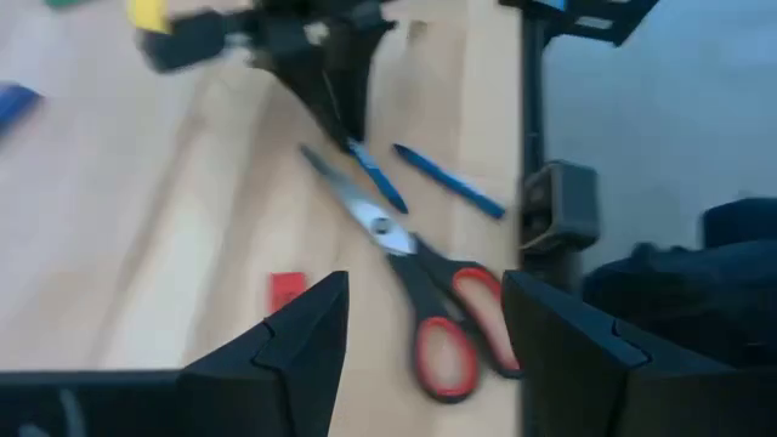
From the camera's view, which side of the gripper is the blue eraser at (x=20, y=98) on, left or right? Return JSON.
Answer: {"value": "left"}
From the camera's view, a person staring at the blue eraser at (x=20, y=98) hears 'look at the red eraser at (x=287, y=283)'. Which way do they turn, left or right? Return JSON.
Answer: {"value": "right"}
